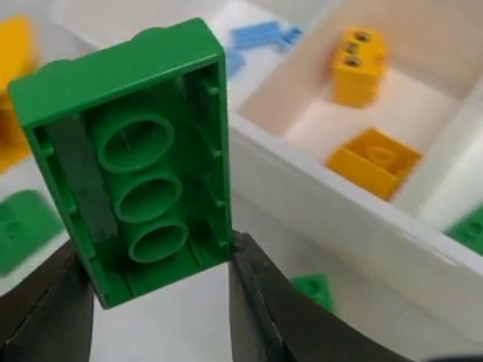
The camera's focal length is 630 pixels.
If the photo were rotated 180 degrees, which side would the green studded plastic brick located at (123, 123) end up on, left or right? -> Right.
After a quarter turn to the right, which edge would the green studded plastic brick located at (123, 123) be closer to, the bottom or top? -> Top.
